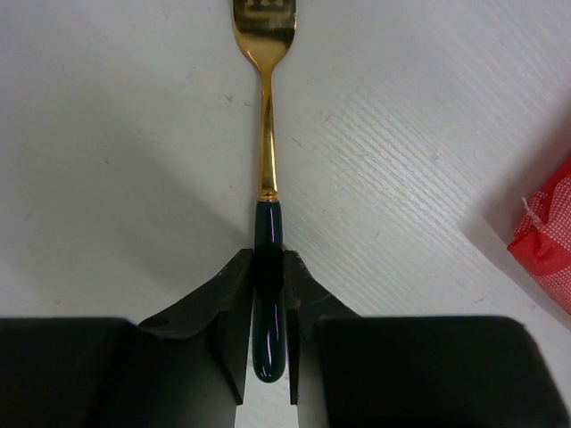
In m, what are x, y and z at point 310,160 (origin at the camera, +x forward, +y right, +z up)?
(0.146, 0.009, 0.024)

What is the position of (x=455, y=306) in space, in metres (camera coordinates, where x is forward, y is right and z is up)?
(0.168, 0.081, -0.042)

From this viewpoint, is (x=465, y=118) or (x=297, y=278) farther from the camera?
(x=465, y=118)

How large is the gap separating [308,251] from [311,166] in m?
0.04

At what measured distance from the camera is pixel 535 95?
15.0 cm

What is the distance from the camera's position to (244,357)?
10.2 cm

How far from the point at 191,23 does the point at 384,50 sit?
0.08 m

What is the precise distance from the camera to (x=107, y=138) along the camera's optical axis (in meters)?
0.14

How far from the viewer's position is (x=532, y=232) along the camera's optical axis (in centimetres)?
13.9

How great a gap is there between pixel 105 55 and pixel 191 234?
0.08m

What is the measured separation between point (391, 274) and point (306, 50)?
10.3cm

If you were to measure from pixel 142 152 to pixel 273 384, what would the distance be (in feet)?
0.40

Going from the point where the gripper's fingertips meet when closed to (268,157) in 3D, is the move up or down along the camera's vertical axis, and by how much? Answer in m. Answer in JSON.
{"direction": "up", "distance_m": 0.041}

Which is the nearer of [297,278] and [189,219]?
[297,278]

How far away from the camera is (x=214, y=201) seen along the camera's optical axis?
0.478 feet

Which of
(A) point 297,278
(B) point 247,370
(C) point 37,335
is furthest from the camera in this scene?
(B) point 247,370

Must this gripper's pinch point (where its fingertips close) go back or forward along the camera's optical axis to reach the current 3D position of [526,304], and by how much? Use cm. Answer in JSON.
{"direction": "forward", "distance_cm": 2.2}

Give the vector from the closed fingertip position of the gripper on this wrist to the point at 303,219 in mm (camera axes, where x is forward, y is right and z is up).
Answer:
(2, 13, 16)

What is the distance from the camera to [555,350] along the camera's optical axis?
0.18m

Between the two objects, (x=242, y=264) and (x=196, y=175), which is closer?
(x=242, y=264)

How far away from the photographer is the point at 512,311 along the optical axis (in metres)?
0.17

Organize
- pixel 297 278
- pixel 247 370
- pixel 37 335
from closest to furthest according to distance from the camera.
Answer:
pixel 37 335 < pixel 297 278 < pixel 247 370

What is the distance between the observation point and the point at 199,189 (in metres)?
0.14

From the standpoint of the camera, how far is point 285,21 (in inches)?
5.20

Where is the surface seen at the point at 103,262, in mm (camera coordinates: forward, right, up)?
(146, -78, -18)

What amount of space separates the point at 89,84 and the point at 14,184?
50 mm

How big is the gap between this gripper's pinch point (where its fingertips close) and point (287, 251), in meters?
0.009
